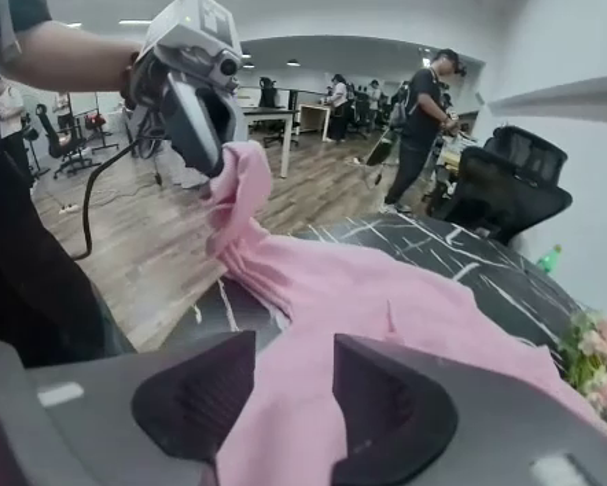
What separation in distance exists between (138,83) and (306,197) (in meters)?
1.946

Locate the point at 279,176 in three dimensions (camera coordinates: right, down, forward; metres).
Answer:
(-0.287, -0.800, 2.395)

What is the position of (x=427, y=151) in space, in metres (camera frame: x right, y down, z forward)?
(1.012, -0.729, 1.450)

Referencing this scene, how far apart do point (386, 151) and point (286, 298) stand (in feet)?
6.493

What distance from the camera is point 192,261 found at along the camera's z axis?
1200 mm

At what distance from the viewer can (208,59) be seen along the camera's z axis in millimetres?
147

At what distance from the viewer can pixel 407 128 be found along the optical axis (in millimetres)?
1403

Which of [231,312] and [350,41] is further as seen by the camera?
[350,41]

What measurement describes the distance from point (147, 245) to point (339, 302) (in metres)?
1.526

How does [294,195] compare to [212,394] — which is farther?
[294,195]

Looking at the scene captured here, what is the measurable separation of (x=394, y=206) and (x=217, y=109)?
1.949 m

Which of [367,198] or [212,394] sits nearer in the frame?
[212,394]

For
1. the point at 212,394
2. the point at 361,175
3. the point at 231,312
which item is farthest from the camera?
the point at 361,175

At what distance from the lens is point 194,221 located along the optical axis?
151.1 centimetres

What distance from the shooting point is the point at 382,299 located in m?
0.229

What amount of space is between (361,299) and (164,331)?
1007 mm

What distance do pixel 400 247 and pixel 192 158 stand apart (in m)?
0.335

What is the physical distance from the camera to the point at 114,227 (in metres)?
1.333

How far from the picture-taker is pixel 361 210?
1952 mm

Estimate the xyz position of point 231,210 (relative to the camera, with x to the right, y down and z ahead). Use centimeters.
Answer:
(-6.3, -2.8, 17.3)

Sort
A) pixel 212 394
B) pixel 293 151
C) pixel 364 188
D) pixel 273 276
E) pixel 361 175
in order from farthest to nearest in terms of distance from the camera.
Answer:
pixel 293 151 → pixel 361 175 → pixel 364 188 → pixel 273 276 → pixel 212 394

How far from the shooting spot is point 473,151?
65.1cm

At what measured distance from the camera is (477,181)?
2.397 ft
